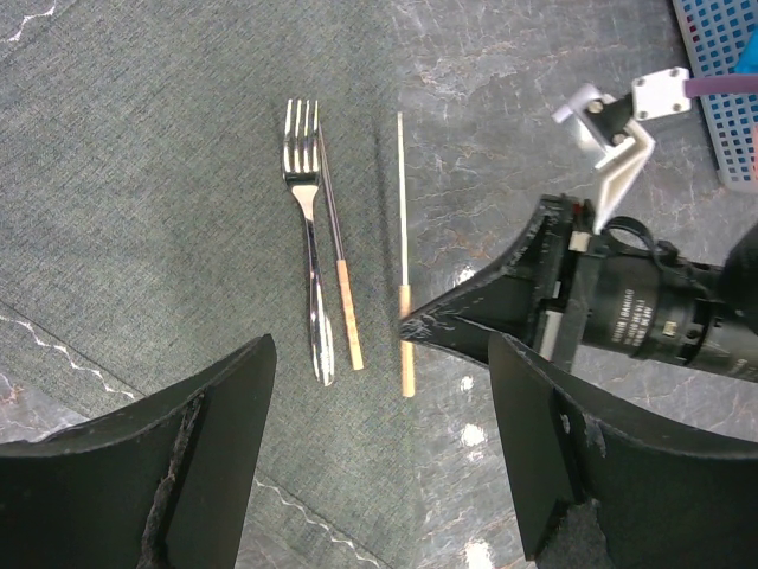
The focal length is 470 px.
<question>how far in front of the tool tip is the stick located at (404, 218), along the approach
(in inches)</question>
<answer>7.4 in</answer>
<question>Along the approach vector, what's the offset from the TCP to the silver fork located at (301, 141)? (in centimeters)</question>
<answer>20.0 cm</answer>
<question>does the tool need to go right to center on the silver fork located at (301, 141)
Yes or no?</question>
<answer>no</answer>
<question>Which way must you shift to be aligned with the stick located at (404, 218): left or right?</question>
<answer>right</answer>
